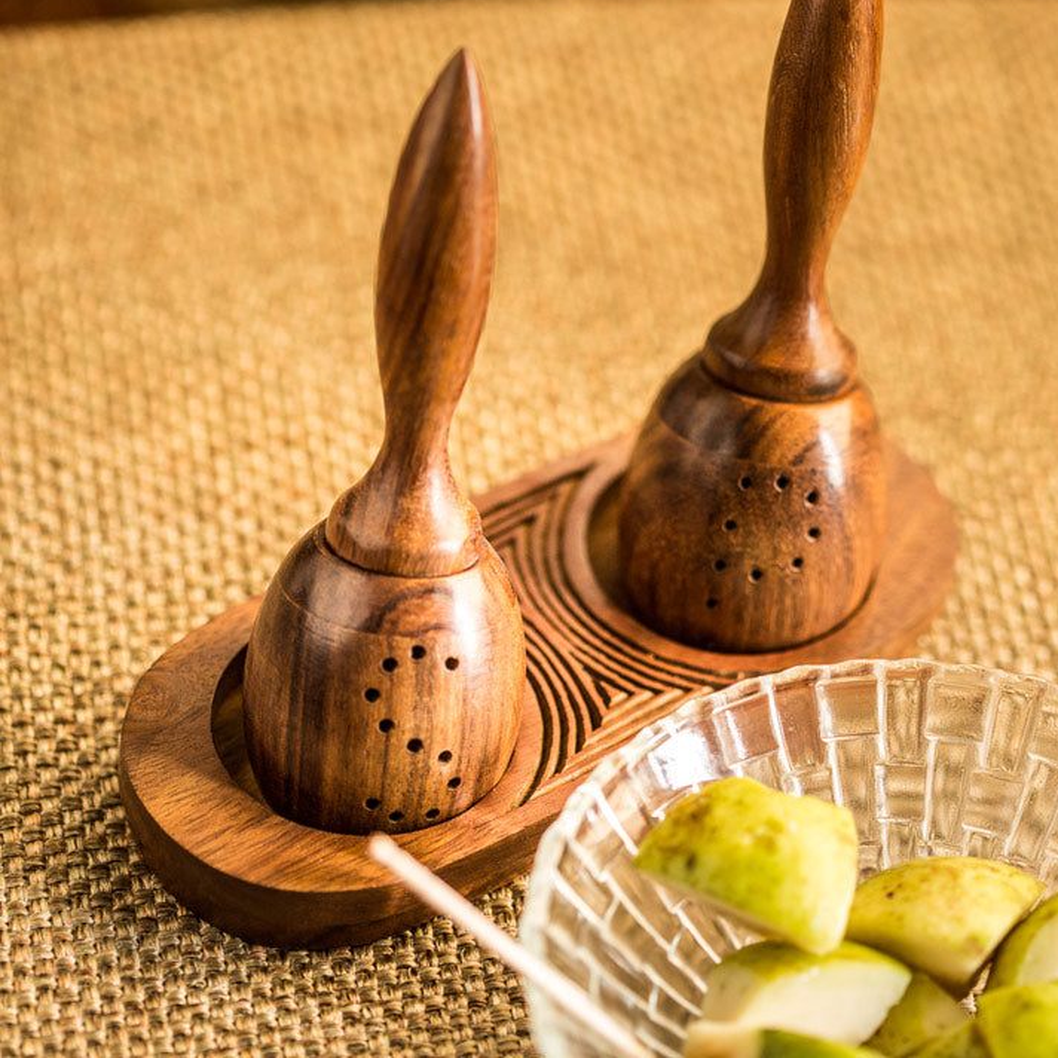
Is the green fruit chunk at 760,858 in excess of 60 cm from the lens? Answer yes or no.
no
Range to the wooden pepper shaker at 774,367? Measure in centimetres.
46.8
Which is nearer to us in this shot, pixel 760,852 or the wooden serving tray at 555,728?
pixel 760,852
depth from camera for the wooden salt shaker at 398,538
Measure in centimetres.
41.3
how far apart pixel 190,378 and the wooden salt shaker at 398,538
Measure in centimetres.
19.2
